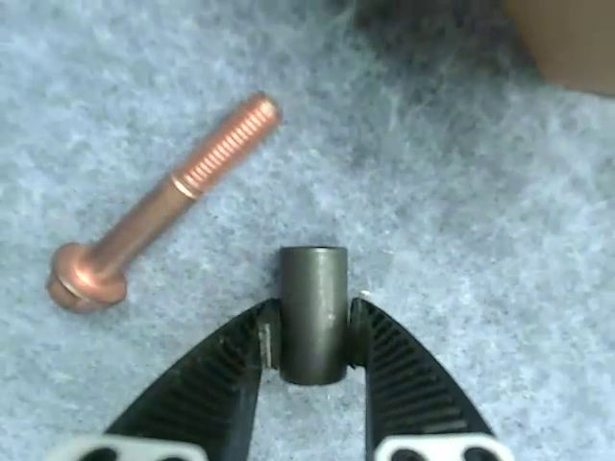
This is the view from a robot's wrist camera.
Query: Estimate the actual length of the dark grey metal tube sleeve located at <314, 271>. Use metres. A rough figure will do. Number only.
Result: 0.04
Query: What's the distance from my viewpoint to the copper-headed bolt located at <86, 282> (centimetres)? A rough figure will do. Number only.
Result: 11
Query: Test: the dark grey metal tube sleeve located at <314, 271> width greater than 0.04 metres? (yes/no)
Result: no
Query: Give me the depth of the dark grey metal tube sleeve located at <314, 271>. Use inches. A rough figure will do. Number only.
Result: 4
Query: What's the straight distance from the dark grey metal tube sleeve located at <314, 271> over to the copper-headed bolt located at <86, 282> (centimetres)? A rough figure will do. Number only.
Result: 6
